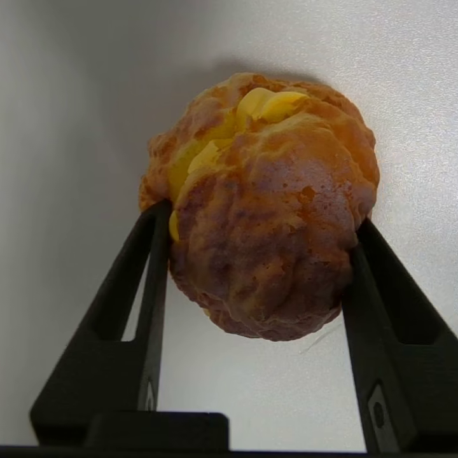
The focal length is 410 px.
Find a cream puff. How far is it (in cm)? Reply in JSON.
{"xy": [261, 210], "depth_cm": 9.7}
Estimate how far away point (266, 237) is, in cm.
9.6
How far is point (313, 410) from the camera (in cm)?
17.6
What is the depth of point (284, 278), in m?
0.098
